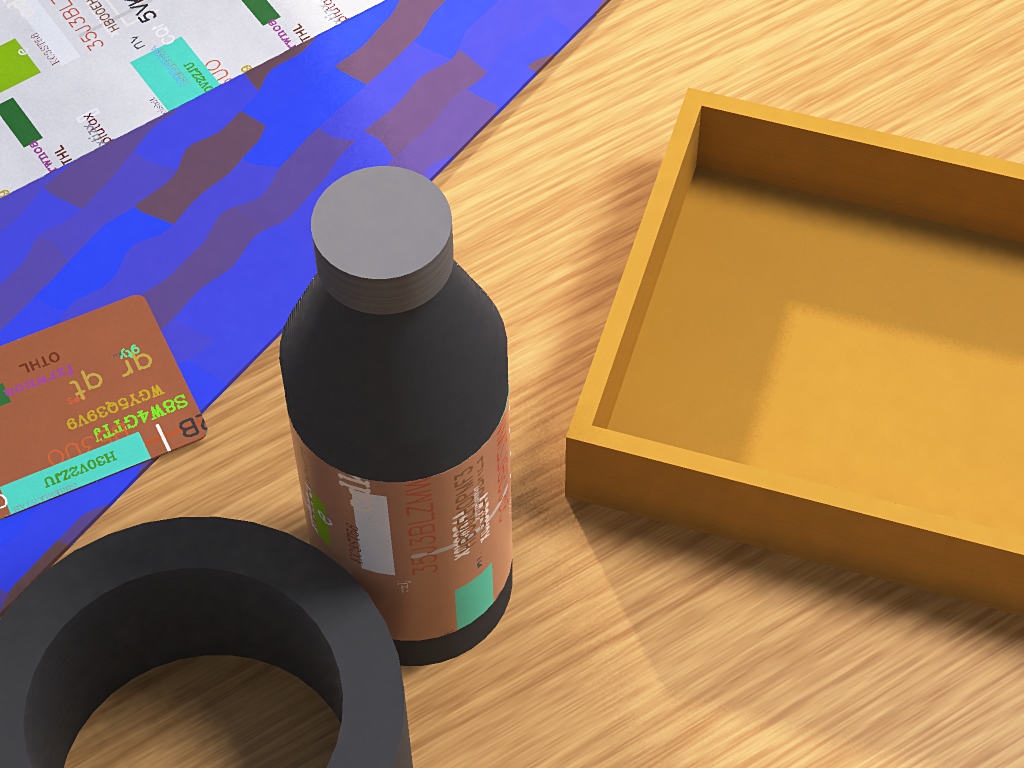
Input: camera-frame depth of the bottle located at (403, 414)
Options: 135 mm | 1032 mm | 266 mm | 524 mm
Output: 524 mm
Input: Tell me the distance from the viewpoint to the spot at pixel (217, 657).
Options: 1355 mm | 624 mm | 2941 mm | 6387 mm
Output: 624 mm
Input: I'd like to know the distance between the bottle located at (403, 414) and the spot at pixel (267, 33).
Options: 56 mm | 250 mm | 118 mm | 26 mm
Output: 250 mm
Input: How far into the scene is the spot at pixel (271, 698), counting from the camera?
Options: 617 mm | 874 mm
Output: 617 mm
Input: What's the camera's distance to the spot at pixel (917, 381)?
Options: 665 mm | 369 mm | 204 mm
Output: 665 mm
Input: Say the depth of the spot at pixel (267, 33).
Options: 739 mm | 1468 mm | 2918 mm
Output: 739 mm
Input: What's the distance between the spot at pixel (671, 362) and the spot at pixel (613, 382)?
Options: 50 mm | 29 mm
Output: 29 mm
